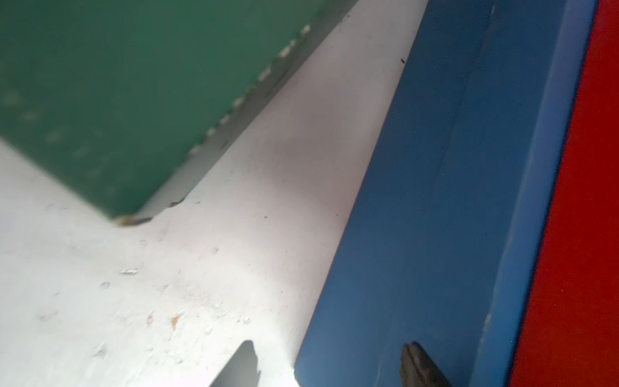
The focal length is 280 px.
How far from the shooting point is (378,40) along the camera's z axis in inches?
8.51

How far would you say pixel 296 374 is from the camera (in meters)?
0.175

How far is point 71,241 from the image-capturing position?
147 millimetres

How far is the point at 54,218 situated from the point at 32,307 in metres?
0.040

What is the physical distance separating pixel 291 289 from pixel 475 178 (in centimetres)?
12.7

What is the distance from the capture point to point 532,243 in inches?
3.46

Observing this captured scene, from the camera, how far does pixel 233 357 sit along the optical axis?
0.085 meters

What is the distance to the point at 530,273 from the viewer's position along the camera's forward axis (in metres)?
0.087

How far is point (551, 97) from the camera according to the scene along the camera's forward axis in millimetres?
96

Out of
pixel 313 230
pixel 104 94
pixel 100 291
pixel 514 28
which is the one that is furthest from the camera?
pixel 313 230

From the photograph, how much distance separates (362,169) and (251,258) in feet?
0.320

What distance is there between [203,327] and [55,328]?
0.219 ft

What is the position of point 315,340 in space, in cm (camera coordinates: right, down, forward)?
(0.4, 8.5, 17.2)

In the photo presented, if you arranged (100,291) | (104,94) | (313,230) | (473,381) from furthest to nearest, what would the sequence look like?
(313,230), (100,291), (473,381), (104,94)

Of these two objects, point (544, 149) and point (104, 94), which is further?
point (544, 149)

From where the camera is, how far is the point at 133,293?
0.155 meters

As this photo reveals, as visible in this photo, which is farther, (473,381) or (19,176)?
(19,176)

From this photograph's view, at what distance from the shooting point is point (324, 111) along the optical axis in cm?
19.8

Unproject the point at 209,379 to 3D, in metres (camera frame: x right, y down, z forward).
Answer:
(-0.057, 0.101, 0.166)

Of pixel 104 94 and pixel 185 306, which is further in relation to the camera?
pixel 185 306

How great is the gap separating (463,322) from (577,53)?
10.4 centimetres

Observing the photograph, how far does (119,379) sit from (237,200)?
0.105 m

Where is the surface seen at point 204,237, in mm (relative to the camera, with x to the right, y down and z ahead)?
(-60, 24, 168)
